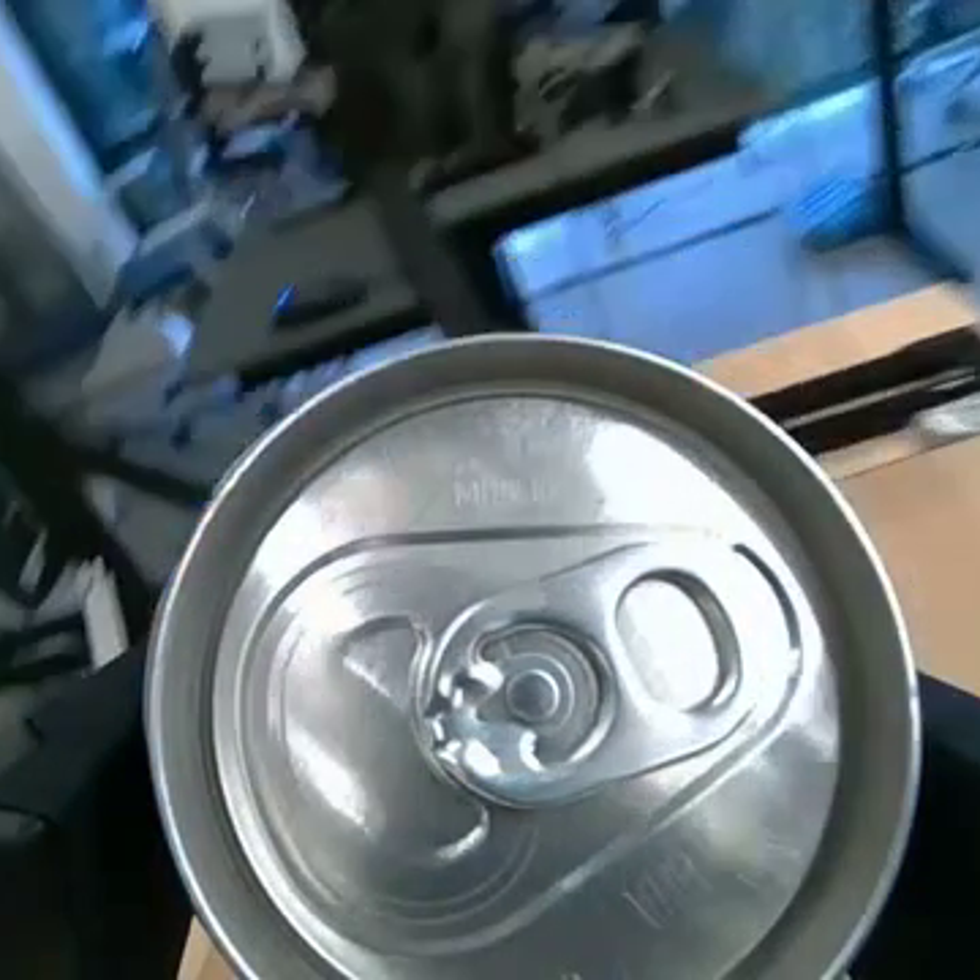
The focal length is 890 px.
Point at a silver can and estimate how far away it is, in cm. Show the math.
Location: (532, 679)
Edge pixels: (153, 657), (910, 657)
Apparent span = 910 - 153 = 757 px
Actual span ≈ 5.8 cm
Depth = focal length × actual span / apparent span = 890 × 5.8 / 757 = 6.8 cm
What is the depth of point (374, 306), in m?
1.10
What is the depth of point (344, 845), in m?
0.06
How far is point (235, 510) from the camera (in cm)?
6.5
